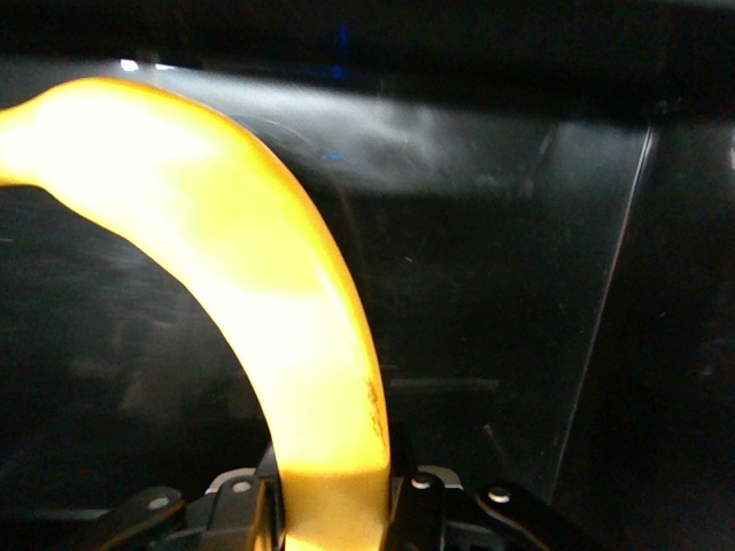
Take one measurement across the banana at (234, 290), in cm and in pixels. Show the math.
Real span ≈ 11.3 cm
Edges: (68, 82), (389, 485)
Span in the image = √((389 - 68)² + (485 - 82)²) = 515 px
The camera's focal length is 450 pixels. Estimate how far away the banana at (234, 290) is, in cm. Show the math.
Distance from the camera = focal length × real span / span in the image = 450 × 11.3 / 515 = 9.9 cm
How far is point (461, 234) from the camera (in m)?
0.184
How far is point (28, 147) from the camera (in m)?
0.090
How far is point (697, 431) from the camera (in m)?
0.147
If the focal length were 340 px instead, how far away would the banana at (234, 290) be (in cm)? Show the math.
Distance from the camera = focal length × real span / span in the image = 340 × 11.3 / 515 = 7.5 cm
